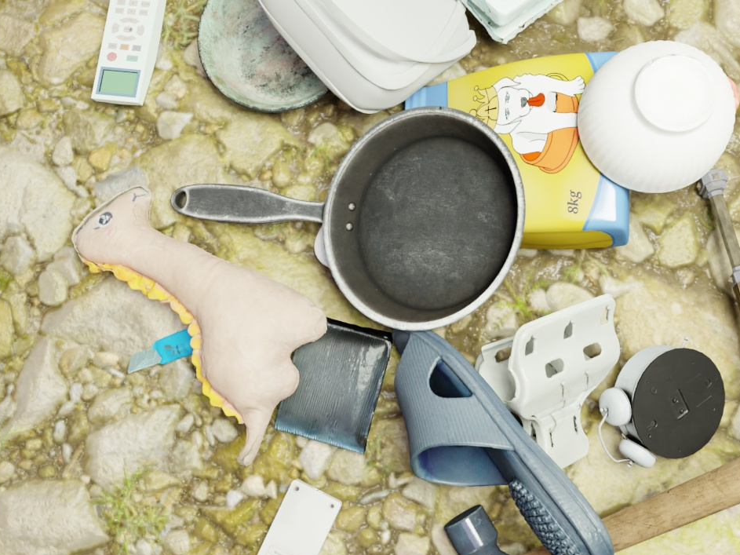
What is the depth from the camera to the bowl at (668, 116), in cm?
54.2
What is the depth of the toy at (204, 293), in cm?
65.4
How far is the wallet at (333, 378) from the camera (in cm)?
66.8
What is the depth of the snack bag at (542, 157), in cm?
65.0
